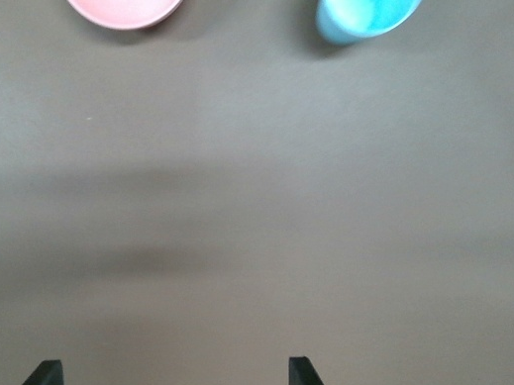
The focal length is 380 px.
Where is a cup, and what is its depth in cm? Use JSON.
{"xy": [356, 13], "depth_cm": 37.2}
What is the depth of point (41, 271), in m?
0.467
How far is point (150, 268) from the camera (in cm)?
45.5
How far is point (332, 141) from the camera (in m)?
0.405
